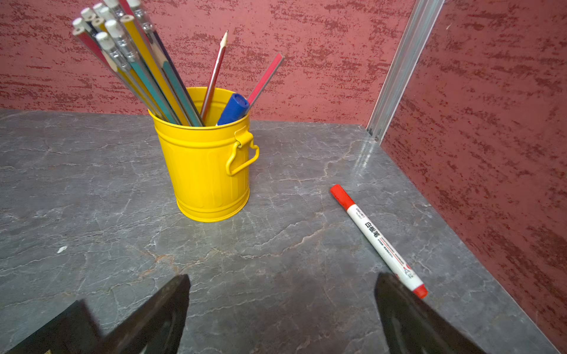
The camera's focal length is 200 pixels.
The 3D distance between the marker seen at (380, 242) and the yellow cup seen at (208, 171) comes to 19.6 centimetres.
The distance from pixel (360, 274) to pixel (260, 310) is 10.7 centimetres.
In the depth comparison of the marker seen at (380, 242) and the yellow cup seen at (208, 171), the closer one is the yellow cup.
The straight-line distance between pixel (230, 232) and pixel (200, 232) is 3.3 centimetres.
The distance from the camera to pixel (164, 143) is 18.0 centimetres.
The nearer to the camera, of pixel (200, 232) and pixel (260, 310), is pixel (260, 310).
